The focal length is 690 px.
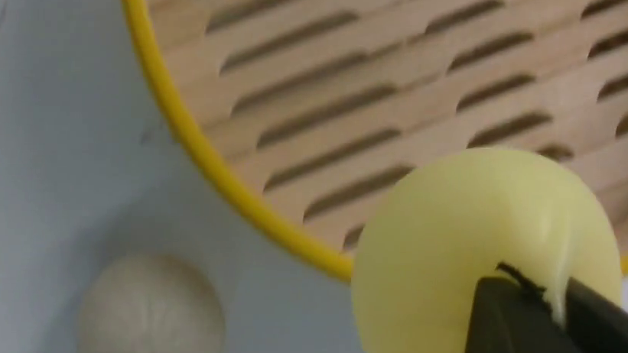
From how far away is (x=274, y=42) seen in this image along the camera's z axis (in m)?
0.236

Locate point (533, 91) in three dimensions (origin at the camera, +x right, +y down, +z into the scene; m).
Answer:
(0.075, -0.030, 0.245)

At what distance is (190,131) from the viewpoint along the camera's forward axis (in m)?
0.198

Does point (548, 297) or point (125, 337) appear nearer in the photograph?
point (548, 297)

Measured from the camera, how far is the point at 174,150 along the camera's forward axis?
25.8cm

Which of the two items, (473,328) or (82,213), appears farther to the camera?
(82,213)

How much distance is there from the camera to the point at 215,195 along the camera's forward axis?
0.852 ft

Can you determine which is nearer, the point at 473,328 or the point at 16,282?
the point at 473,328

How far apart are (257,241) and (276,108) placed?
55mm

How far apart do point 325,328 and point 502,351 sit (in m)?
0.168

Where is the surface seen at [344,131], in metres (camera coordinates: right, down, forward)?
(0.011, -0.016, 0.240)

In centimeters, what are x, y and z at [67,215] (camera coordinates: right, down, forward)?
(-9.2, 1.5, 25.3)

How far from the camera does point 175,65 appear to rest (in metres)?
0.230

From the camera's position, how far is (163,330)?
0.725ft

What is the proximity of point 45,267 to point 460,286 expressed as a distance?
0.603 feet

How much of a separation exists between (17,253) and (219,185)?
0.102m

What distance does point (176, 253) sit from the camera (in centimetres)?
25.8

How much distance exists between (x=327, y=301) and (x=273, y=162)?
6.2cm

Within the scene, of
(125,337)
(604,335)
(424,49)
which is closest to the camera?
(604,335)

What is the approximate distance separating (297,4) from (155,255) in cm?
10.6

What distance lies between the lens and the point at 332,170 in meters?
0.238

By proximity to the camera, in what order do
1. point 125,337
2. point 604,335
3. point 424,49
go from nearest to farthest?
point 604,335 → point 125,337 → point 424,49

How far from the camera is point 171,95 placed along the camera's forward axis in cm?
19.8
